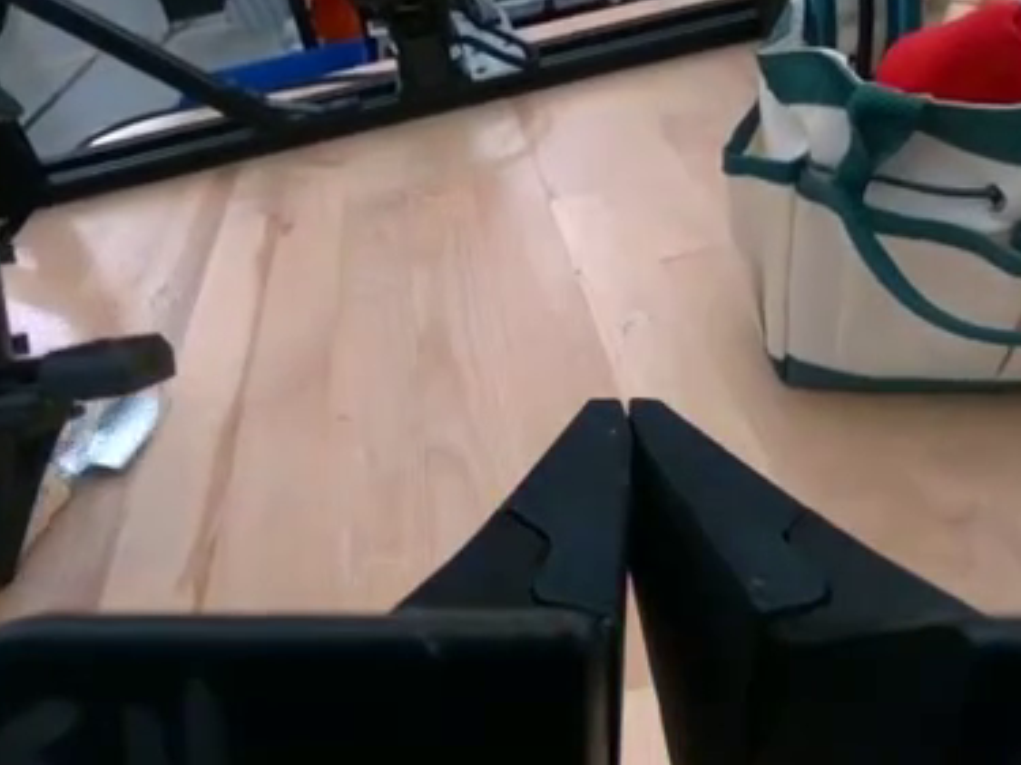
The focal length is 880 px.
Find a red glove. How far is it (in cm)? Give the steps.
Location: (997, 58)
Edges: (978, 9), (978, 102)
Span in the image = 102 - 9 = 93 px
Physical span ~ 3.0 cm
Depth = focal length * physical span / span in the image = 880 * 3.0 / 93 = 28.4 cm
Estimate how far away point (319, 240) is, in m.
0.603
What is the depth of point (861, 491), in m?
0.337
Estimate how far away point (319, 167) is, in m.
0.716
